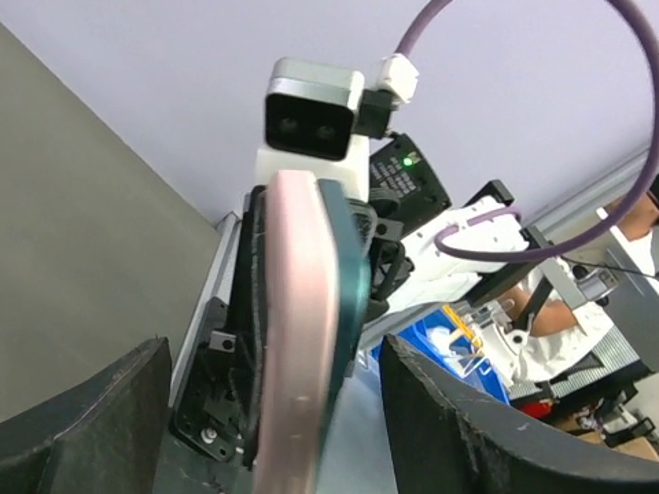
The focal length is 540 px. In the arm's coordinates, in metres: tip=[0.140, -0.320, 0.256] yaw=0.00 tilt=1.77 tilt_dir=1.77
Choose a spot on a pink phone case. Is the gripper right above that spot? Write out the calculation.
Pink phone case: at (299, 246)
Spot straight below the gripper: below the picture
Error right in the picture: about -0.022 m
Error up in the picture: about -0.007 m (measured parallel to the ground, though from here the point appears above the landing spot)
Picture right, in the arm's axes = (cos(yaw), sin(yaw)) = (cos(0.00), sin(0.00)) = (1.000, 0.000)
Picture up, in the arm's axes = (-sin(yaw), cos(yaw)) = (0.000, 1.000)
Move = error right * picture right + error up * picture up = -0.022 * (1.000, 0.000) + (-0.007) * (0.000, 1.000) = (-0.022, -0.007) m
Target = tip + move = (0.140, -0.320) + (-0.022, -0.007) = (0.118, -0.327) m
Distance to move = sqrt((-0.022)^2 + (-0.007)^2) = 0.023 m
Lined up (within 0.02 m)? 0.023 >= 0.02, so no
